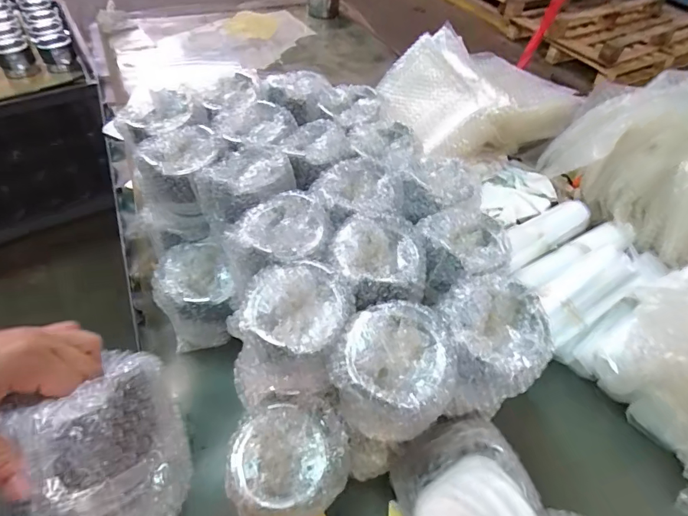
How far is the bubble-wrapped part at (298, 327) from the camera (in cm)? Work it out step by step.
Endpoints: (290, 263), (290, 397)
True size ≈ 14.5 cm
Apparent size = 397 - 263 = 134 px
Focal length ≈ 420 px
Depth = focal length · true size / apparent size = 420 · 14.5 / 134 = 45.4 cm
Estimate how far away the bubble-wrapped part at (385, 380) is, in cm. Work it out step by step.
Endpoints: (394, 300), (395, 442)
True size ≈ 14.6 cm
Apparent size = √((395 - 394)² + (442 - 300)²) = 142 px
Depth = focal length · true size / apparent size = 420 · 14.6 / 142 = 43.2 cm
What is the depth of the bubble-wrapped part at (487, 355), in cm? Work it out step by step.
Endpoints: (490, 273), (489, 418)
True size ≈ 15.7 cm
Apparent size = √((490 - 489)² + (418 - 273)²) = 145 px
Depth = focal length · true size / apparent size = 420 · 15.7 / 145 = 45.5 cm
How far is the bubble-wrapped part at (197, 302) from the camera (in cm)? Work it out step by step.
Endpoints: (194, 242), (193, 350)
True size ≈ 15.4 cm
Apparent size = √((194 - 193)² + (350 - 242)²) = 108 px
Depth = focal length · true size / apparent size = 420 · 15.4 / 108 = 59.9 cm
